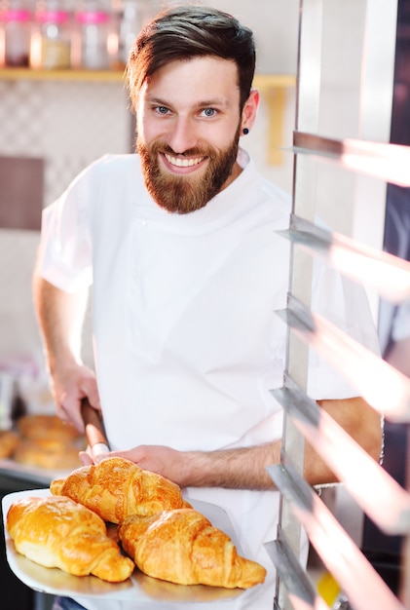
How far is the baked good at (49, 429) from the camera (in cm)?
321.9
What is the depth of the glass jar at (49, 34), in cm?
323.0
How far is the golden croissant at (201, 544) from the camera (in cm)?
93.3
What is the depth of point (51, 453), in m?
3.115
